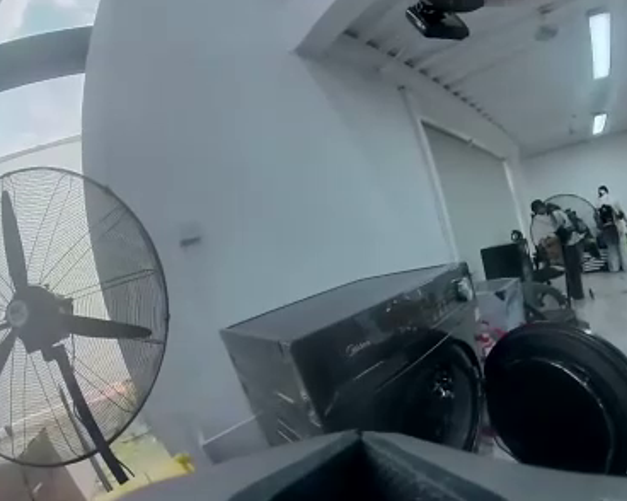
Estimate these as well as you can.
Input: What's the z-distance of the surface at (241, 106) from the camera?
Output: That's 1.370 metres.
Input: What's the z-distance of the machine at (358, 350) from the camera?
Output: That's 0.404 metres.
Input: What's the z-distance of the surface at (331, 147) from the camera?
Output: That's 1.652 metres.
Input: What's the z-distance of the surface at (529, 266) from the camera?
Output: That's 2.217 metres.
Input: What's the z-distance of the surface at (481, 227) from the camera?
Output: That's 2.904 metres.
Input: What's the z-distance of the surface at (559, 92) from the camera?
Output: That's 2.461 metres.
